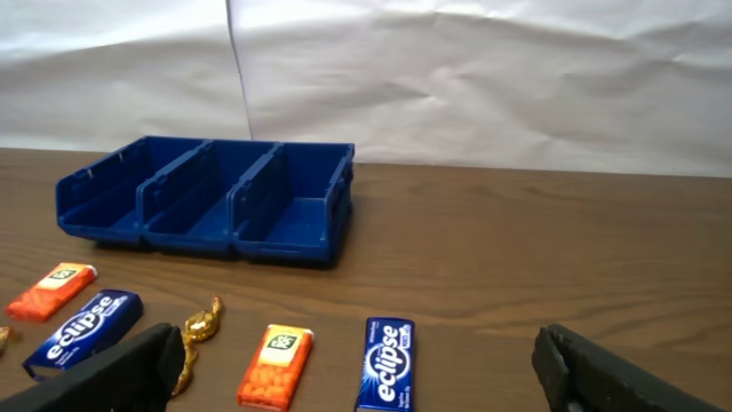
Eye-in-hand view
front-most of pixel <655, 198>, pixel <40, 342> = pixel <40, 342>
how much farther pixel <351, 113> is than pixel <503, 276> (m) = 0.211
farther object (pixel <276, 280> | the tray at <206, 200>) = tray at <206, 200>
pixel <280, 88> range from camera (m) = 0.583
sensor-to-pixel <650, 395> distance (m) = 0.063
